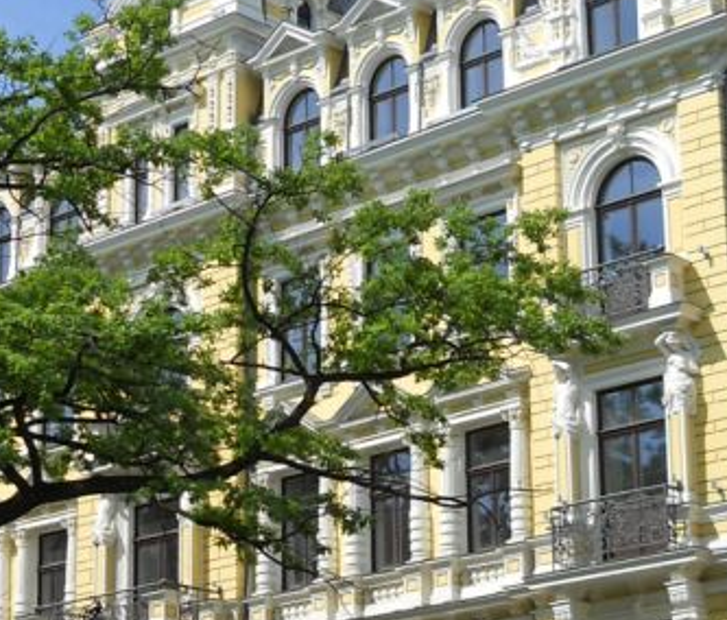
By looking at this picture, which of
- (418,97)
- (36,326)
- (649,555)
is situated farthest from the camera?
(418,97)

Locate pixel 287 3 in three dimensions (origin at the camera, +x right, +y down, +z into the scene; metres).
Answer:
(-1.42, -5.71, 40.14)

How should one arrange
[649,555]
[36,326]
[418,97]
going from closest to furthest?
[36,326], [649,555], [418,97]

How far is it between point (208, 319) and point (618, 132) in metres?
10.9

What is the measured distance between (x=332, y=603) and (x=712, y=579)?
718 centimetres

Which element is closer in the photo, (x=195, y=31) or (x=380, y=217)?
(x=380, y=217)

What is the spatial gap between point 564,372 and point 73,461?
31.9ft

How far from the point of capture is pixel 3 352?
67.8 feet

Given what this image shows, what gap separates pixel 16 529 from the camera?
39.7m

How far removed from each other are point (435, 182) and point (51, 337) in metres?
14.2

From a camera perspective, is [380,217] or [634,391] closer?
[380,217]

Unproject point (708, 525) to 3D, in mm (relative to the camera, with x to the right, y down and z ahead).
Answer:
(4662, 2912, 29478)

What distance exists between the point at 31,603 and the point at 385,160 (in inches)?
431

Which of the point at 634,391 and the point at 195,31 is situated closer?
the point at 634,391

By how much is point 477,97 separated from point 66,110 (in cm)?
1242

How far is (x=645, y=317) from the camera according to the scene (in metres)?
30.5

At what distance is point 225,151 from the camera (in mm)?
23556

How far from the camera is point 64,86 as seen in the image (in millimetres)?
23383

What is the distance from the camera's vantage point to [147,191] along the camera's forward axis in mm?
39882

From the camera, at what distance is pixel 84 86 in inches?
929

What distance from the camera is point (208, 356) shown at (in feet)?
78.2

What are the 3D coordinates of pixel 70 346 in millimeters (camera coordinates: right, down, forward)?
(-2889, 356, 21183)

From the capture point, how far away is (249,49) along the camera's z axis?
38.9m
